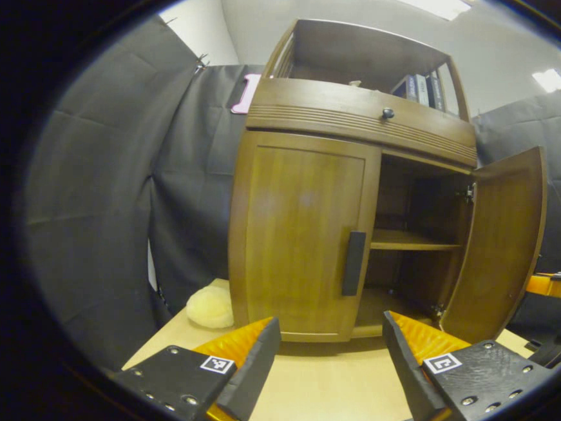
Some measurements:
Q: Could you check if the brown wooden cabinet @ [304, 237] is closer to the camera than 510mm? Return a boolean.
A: True
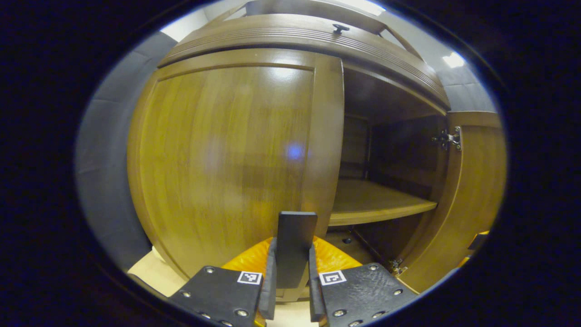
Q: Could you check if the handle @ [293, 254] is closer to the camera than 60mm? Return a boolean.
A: False
